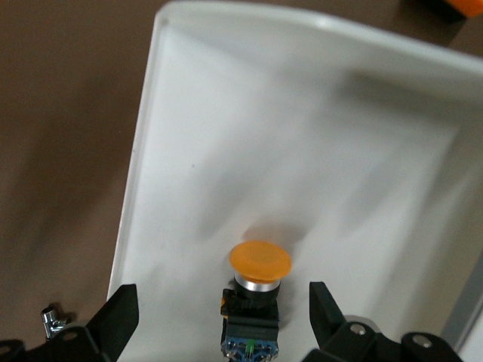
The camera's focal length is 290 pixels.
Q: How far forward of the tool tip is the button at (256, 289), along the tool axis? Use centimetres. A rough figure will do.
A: 2 centimetres
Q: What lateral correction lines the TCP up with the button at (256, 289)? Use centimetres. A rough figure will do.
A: 2 centimetres right
